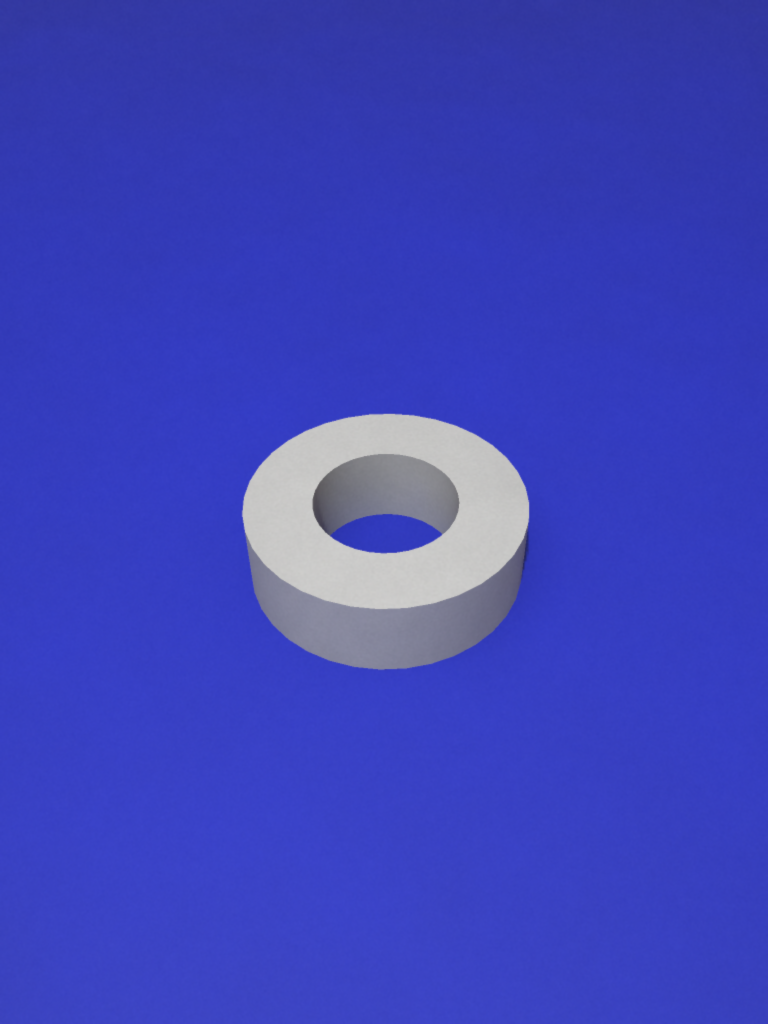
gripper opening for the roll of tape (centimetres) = 5.8
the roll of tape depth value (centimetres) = 18.7
